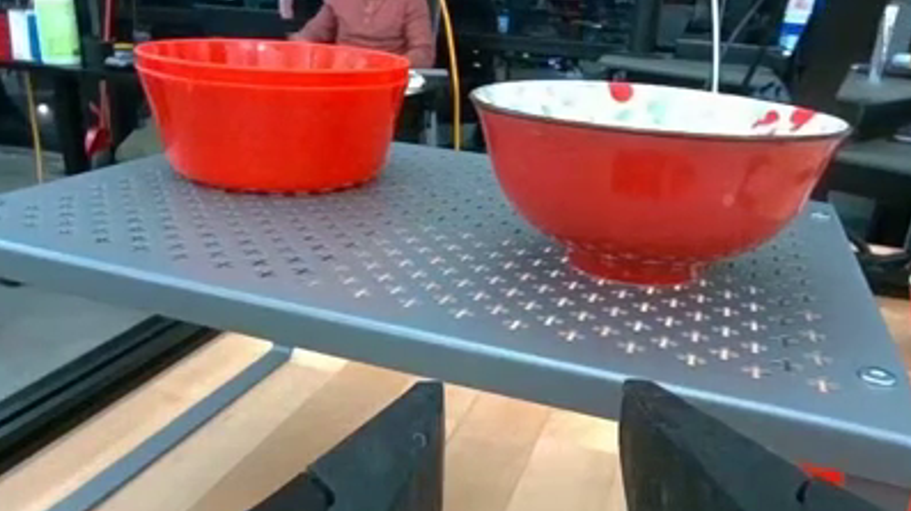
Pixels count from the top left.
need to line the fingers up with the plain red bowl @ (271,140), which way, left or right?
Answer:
left
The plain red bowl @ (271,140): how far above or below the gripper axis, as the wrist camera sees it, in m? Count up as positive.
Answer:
+0.006
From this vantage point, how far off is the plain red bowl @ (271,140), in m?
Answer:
0.311
